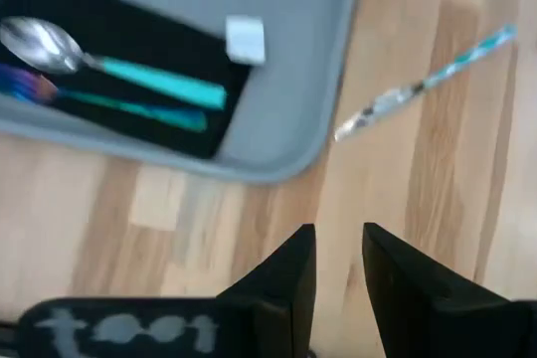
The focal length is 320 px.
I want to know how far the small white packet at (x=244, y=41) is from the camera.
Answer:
307 millimeters.
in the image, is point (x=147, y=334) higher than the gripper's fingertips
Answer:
No.
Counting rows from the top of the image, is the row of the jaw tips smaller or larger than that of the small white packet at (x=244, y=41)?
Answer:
Larger.
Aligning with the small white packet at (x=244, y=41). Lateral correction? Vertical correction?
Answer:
78 millimeters left, then 77 millimeters up.
